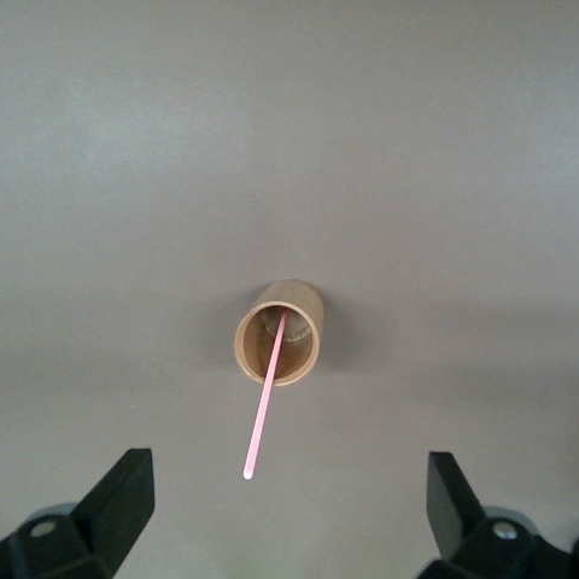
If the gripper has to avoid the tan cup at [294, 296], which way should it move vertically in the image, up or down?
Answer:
down
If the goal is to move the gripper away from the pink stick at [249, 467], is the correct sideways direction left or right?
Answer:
right
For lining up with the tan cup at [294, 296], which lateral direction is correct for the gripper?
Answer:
left
